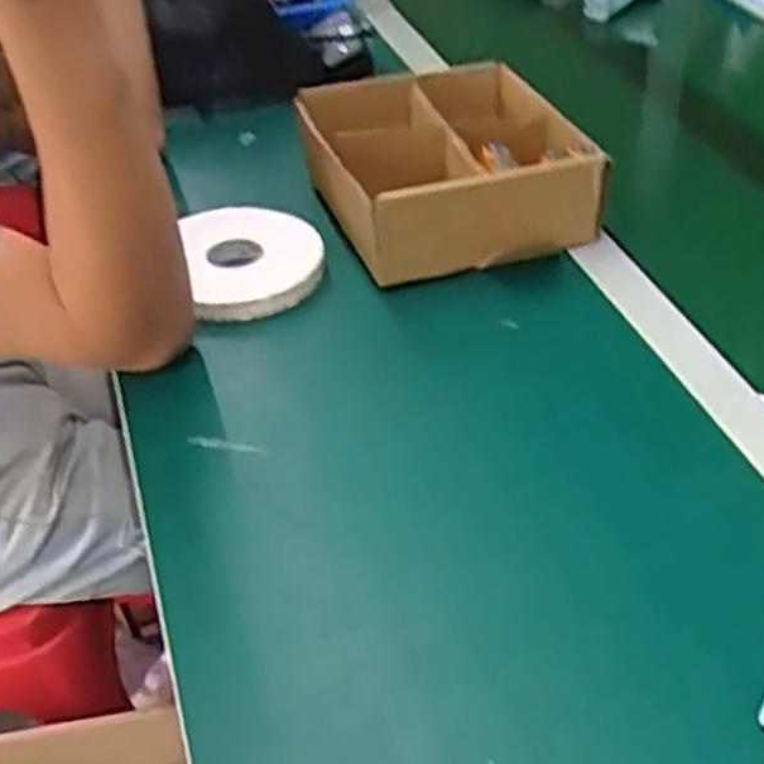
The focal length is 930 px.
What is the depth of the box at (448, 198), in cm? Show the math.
Edge pixels: (318, 194), (594, 141)
Real span ≈ 22.6 cm
Span in the image = √((594 − 318)² + (194 − 141)²) = 281 px
Distance = focal length × real span / span in the image = 930 × 22.6 / 281 = 74.8 cm
